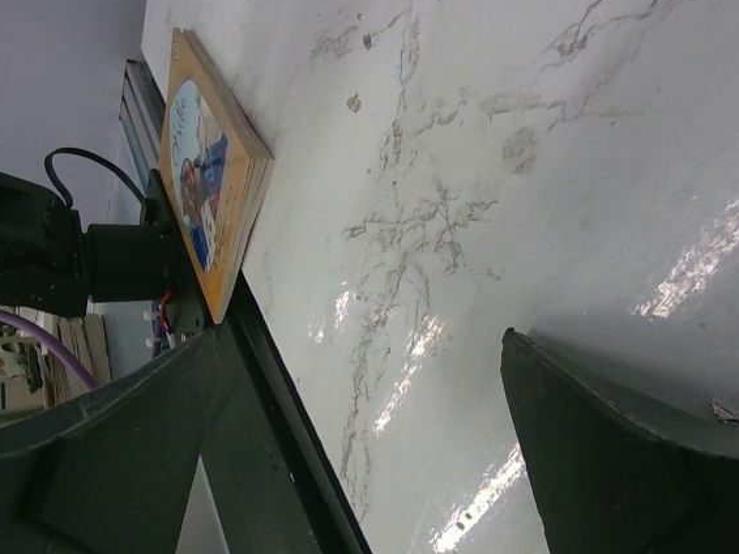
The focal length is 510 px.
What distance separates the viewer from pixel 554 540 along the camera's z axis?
0.369 feet

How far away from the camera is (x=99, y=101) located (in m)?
0.618

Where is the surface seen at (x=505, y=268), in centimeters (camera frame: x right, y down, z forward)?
(4.1, -0.3, 15.5)

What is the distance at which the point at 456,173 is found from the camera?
0.559ft

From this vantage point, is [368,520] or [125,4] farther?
[125,4]

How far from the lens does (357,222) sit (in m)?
0.218

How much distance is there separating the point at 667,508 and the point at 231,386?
0.974ft

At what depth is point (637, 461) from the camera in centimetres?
7.8

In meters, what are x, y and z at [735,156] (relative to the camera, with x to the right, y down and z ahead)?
(0.077, -0.025, 0.106)

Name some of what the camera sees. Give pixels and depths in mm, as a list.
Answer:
- orange-brown book [206, 175]: 346 mm

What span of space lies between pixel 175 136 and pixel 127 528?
0.372 m

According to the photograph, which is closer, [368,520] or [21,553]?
[21,553]

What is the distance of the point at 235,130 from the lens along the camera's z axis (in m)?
0.296

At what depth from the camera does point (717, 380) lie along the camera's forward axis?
109mm

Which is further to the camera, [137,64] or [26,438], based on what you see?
[137,64]

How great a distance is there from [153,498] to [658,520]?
9.2 centimetres

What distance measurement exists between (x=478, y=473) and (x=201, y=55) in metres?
0.334

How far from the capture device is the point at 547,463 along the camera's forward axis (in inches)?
4.55
